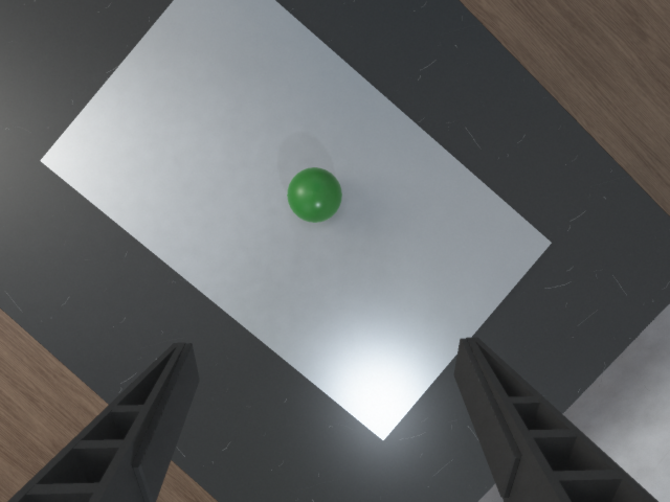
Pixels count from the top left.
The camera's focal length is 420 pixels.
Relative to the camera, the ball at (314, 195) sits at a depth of 40.1cm.
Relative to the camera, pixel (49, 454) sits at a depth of 134.1cm.
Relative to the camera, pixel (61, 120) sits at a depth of 44.7cm.
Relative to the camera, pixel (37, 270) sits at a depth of 45.3cm.
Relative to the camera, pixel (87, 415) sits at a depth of 134.0cm.
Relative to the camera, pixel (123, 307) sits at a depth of 45.8cm.
